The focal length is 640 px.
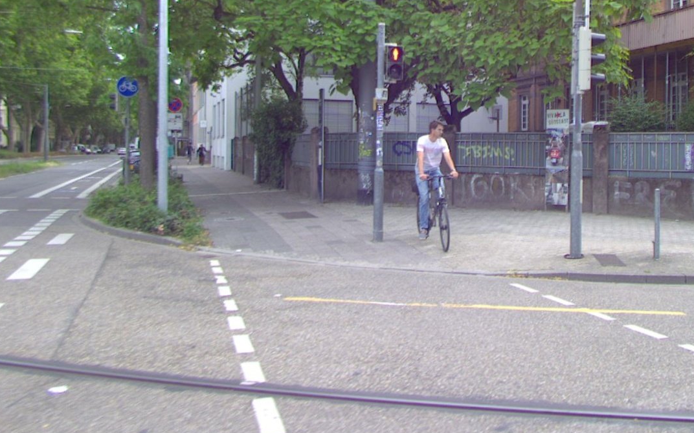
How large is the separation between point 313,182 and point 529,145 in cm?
592

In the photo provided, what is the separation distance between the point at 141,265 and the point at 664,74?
2768 cm

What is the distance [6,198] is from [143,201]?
8815mm

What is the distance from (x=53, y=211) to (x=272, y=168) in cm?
715

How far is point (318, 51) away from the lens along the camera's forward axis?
1396cm

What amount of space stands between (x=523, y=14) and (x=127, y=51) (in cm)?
889

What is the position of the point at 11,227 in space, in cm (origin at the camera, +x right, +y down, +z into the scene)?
(-646, 16, 1343)

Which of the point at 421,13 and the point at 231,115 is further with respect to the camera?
the point at 231,115

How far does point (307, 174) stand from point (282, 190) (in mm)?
2522

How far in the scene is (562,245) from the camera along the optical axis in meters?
9.91

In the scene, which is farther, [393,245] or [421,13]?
[421,13]

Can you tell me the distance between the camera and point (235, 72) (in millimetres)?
31049

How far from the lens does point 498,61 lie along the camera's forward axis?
1208cm

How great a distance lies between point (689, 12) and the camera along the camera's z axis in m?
23.6

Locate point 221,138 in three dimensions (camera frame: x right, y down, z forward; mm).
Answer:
(-7895, -4841, 41821)

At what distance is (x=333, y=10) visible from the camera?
47.1 ft

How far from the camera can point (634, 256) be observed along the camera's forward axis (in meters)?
8.82

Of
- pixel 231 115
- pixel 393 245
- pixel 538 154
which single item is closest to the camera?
pixel 393 245

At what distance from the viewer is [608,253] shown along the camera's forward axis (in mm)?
9077

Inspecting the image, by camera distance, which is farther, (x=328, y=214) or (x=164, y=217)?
(x=328, y=214)

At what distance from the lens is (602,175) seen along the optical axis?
13254 millimetres

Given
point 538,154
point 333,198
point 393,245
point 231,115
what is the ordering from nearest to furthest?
point 393,245, point 538,154, point 333,198, point 231,115

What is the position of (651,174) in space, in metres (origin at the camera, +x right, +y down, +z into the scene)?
(6.38, -0.82, 12.86)
